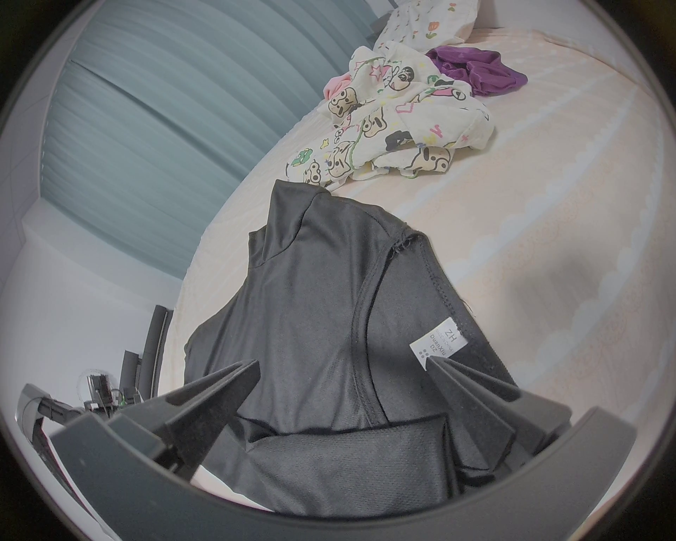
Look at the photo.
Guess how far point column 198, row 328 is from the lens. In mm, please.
362
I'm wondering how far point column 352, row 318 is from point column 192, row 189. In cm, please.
184.2
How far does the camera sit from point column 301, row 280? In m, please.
0.196
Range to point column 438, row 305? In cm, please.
10.9
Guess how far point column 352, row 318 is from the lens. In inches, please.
5.5
